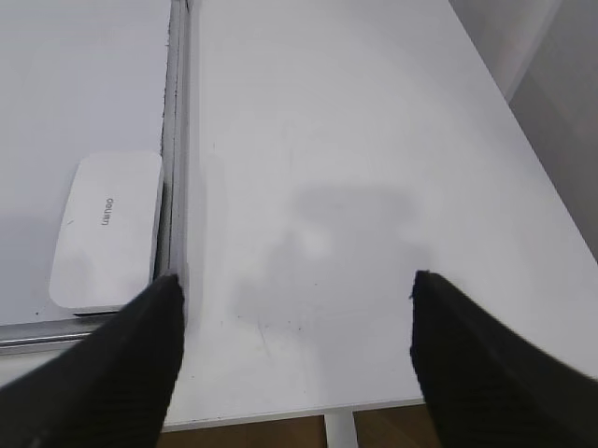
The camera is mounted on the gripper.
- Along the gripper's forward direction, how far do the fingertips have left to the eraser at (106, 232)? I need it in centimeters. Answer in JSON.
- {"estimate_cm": 17.8}
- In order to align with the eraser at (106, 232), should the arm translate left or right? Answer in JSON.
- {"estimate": "left"}
